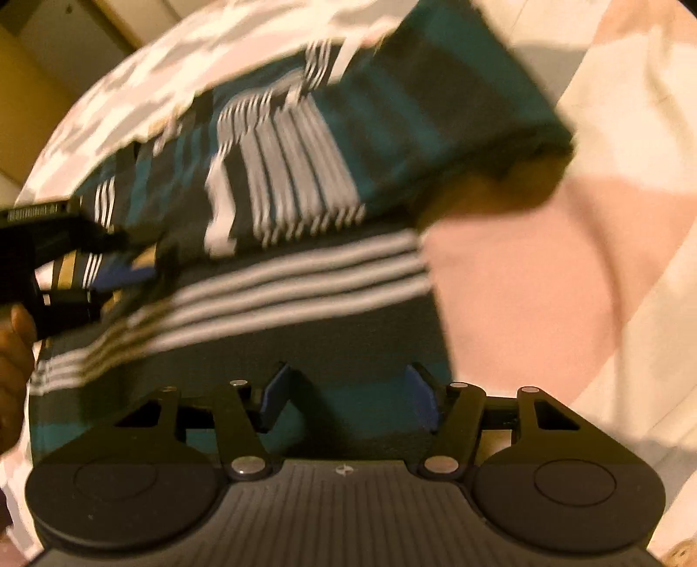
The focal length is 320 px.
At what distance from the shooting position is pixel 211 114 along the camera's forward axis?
11.98 inches

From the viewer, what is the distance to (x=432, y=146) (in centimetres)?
16.3

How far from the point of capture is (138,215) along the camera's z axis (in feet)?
0.88

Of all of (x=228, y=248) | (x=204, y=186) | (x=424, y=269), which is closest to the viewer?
(x=424, y=269)

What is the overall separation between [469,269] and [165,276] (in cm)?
21.2

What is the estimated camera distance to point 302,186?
195 millimetres

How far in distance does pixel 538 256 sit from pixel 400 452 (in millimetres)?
123

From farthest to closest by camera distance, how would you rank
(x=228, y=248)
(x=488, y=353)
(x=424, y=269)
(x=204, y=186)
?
(x=204, y=186) > (x=228, y=248) > (x=424, y=269) > (x=488, y=353)

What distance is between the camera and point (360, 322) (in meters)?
0.17

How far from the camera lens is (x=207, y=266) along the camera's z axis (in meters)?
0.21

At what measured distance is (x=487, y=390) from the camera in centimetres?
14.2

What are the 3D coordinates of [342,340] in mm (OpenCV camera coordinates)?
(-2, 24, 169)

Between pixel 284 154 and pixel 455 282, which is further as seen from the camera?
pixel 284 154

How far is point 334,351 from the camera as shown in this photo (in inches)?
6.61

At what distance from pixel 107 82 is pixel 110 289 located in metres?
1.11

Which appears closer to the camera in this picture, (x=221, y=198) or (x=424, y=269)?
(x=424, y=269)

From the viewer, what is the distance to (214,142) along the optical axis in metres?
0.27

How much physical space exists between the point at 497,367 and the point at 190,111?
42.3cm

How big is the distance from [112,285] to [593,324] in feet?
1.00

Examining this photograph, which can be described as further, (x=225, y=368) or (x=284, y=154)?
(x=284, y=154)

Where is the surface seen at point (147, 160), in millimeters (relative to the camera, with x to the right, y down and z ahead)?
(-243, -164, 322)

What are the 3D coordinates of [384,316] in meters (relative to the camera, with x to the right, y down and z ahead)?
(0.020, 0.012, 0.169)

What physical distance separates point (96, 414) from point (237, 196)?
0.738 feet
